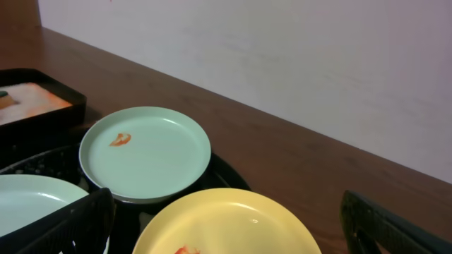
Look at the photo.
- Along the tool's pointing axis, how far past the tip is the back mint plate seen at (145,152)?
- About 22.9cm
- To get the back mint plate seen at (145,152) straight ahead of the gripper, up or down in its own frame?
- Down
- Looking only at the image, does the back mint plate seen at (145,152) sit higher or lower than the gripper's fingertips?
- Higher
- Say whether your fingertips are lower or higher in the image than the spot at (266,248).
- Higher
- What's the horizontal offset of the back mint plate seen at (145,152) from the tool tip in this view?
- Left: 12.2cm
